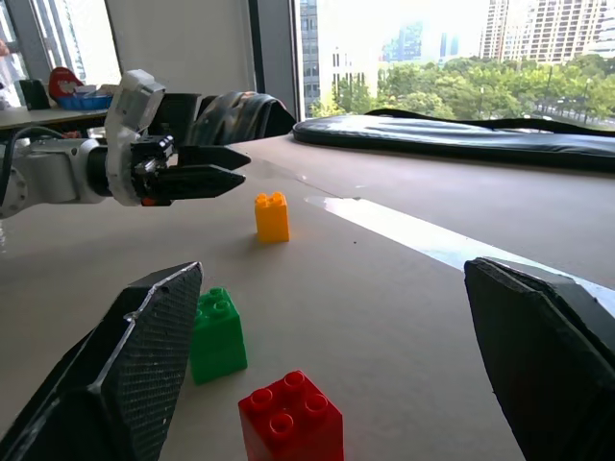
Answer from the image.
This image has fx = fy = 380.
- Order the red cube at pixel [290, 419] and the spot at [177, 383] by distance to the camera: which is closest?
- The spot at [177, 383] is closer.
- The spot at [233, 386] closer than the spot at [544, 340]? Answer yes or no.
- No.
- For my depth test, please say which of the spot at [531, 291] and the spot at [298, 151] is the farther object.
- The spot at [298, 151] is further away.
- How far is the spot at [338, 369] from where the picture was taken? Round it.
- 21cm.
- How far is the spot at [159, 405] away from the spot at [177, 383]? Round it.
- The distance is about 1cm.
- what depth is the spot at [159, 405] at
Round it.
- Roughly 7cm.
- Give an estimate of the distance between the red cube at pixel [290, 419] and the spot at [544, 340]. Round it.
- approx 10cm
